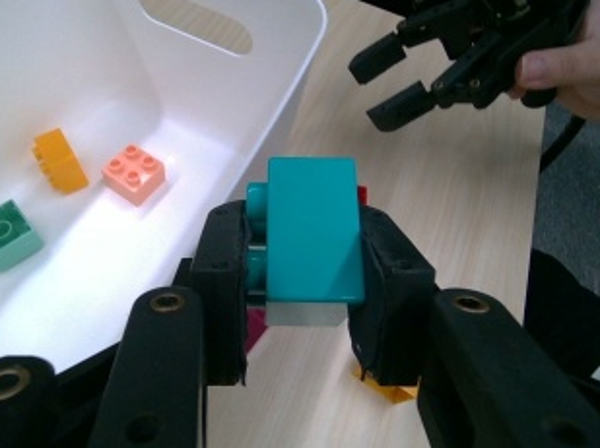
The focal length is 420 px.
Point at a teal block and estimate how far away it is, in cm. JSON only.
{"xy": [4, 235], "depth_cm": 25.9}
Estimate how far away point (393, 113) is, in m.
0.283
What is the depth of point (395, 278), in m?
0.075
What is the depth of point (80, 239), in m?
0.289
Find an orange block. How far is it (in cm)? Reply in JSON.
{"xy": [133, 171], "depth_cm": 29.3}
